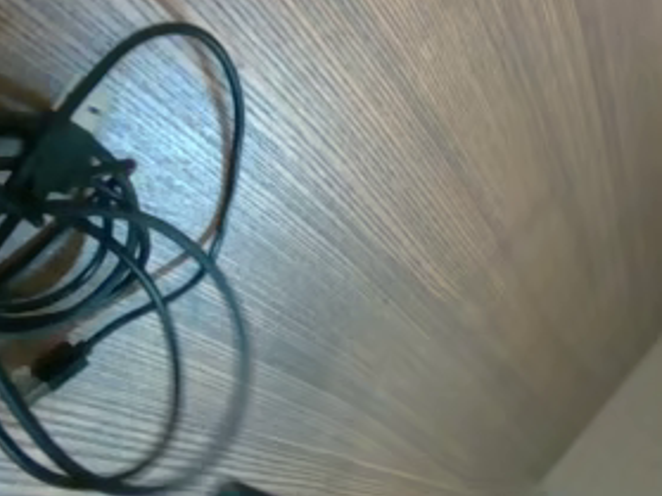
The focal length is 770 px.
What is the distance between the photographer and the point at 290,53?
27.7 centimetres

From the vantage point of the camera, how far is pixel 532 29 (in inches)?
14.66

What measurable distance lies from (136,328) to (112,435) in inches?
2.23

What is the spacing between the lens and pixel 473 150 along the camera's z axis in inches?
15.57

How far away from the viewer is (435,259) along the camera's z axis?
0.432m

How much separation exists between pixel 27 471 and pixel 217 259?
11.1 cm

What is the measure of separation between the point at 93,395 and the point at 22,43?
14.4 cm

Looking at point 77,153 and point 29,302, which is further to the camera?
point 29,302

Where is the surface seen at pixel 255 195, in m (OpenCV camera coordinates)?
(-0.029, -0.020, 0.304)

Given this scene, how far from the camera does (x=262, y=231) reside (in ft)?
1.046

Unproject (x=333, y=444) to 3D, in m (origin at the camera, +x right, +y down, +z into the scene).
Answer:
(0.002, 0.123, 0.474)

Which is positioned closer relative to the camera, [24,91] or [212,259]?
[24,91]

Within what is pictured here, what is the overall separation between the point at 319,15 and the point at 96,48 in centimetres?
8.4

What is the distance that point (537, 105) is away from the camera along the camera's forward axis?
417 mm

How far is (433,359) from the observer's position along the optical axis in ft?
1.666

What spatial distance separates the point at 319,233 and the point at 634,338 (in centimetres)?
62.7

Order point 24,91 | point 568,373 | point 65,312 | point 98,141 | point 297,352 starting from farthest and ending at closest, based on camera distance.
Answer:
point 568,373, point 297,352, point 65,312, point 98,141, point 24,91

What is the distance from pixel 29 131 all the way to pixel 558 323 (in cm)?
51.4

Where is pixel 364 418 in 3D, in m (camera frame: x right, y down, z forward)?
(0.021, 0.110, 0.487)

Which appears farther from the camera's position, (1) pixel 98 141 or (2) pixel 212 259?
(2) pixel 212 259

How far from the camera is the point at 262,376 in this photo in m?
0.377

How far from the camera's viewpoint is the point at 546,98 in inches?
16.45

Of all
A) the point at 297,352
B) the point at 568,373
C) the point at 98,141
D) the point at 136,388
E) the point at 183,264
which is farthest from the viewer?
the point at 568,373
